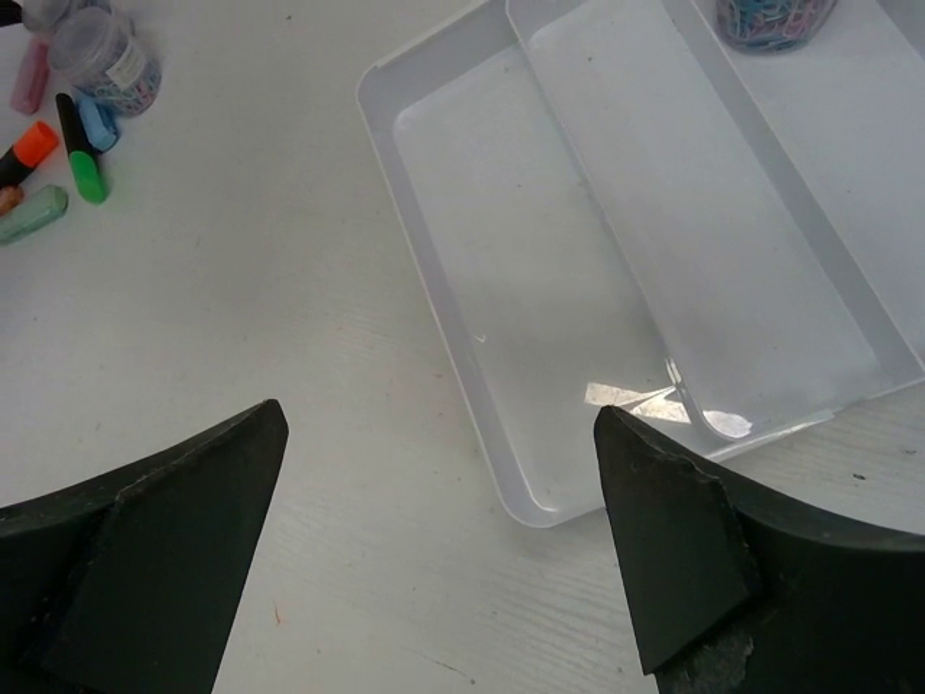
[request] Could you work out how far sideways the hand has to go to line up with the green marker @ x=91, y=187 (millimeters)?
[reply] Best guess: 285 mm left.
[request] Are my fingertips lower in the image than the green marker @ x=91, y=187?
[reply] Yes.
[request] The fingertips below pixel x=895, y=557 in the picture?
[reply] No.
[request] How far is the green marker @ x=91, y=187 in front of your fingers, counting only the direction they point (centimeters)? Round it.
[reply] Roughly 29 cm ahead of the tips.
